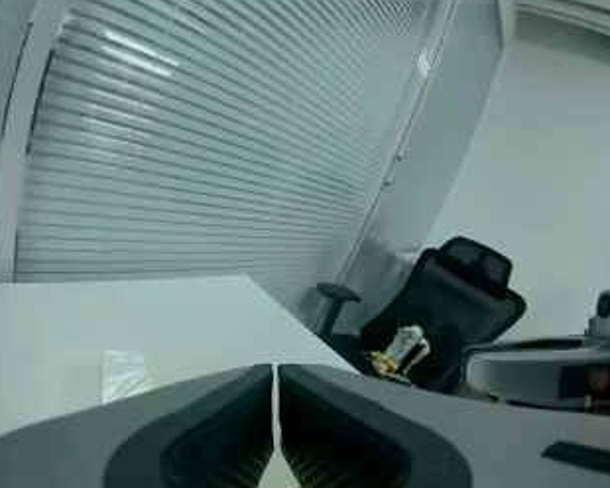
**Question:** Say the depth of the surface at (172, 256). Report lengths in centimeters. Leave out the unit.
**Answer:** 56.1

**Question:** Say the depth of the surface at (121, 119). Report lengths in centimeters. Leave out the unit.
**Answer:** 36.5

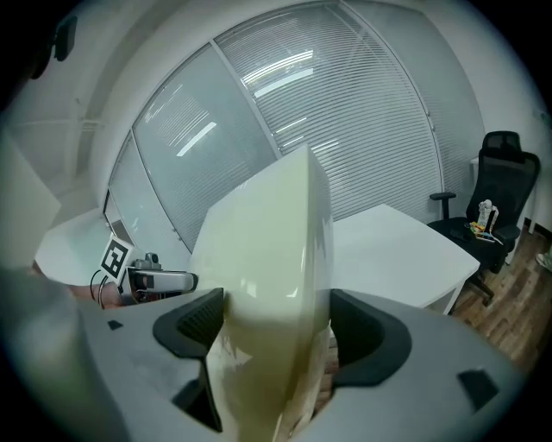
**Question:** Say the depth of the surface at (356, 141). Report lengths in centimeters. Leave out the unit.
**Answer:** 58.7

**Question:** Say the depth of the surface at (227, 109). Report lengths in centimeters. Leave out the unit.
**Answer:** 60.3

